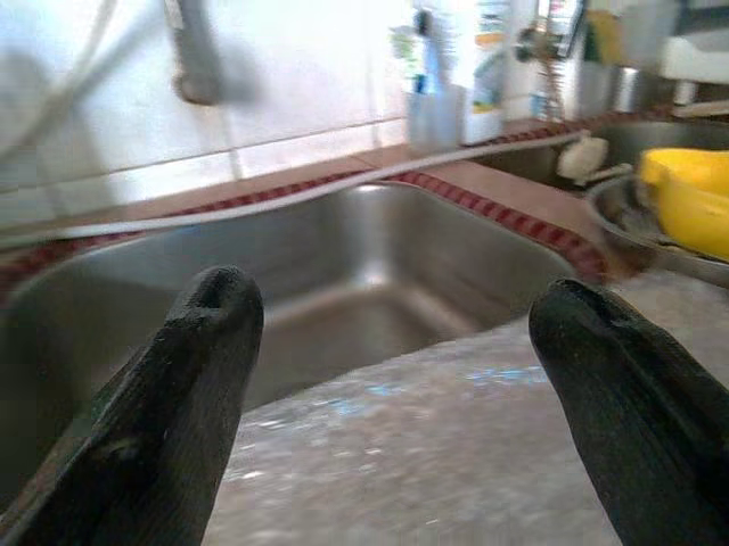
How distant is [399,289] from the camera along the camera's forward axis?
0.544 metres

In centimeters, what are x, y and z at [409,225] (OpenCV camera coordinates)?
(4.3, -5.1, 51.0)

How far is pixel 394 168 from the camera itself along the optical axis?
1.658 feet

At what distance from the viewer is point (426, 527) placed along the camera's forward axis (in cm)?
13.9

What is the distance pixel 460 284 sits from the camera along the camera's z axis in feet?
1.520

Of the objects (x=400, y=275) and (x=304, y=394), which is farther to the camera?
(x=400, y=275)

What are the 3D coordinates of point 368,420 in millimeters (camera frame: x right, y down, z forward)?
(-1, 56, 175)

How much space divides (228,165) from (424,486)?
46.0 centimetres

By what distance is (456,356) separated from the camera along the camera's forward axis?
201mm

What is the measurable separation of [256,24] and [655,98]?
0.604 metres

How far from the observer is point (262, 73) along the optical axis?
0.506 m

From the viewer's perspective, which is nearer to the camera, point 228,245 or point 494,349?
point 494,349

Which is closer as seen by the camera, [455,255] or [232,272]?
[232,272]

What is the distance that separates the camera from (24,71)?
410mm

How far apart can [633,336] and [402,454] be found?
0.107 m

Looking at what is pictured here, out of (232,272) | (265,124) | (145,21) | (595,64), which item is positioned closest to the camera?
(232,272)

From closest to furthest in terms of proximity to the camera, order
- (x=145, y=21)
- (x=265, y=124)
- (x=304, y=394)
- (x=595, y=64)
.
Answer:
(x=304, y=394)
(x=145, y=21)
(x=265, y=124)
(x=595, y=64)

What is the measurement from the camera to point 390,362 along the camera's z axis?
0.201 meters

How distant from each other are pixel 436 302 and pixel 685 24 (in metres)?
0.603

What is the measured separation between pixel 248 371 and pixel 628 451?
0.069 m

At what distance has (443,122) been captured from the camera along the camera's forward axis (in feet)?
1.686

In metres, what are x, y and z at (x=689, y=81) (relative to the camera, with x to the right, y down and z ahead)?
(0.461, -0.277, 0.665)
